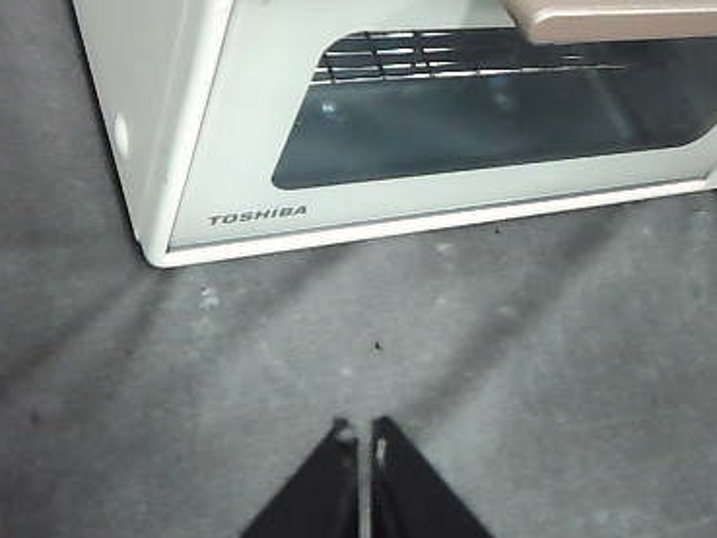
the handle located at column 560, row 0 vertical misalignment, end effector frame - 4.7 centimeters up.
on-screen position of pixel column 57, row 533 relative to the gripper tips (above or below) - Below.
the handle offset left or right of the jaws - 5.4 centimeters right.
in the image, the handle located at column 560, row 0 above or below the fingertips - Above.
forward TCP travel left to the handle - 13.7 centimeters.
